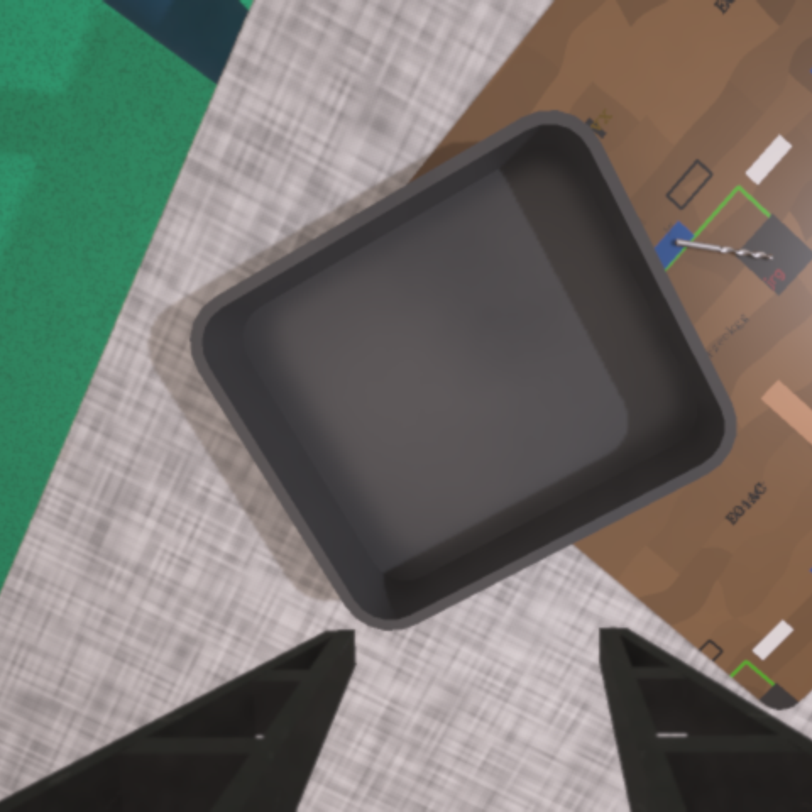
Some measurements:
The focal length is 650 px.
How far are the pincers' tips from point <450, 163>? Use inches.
The gap is 10.7 in.
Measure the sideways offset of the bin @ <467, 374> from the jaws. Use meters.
I'd say 0.024 m to the left.
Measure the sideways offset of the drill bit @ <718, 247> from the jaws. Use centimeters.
Roughly 12.1 cm to the right.
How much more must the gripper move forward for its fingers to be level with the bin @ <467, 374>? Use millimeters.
295 mm in the pointing direction.
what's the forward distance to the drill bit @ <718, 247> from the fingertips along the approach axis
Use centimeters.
29.3 cm more.
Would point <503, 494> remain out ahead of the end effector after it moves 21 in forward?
No.
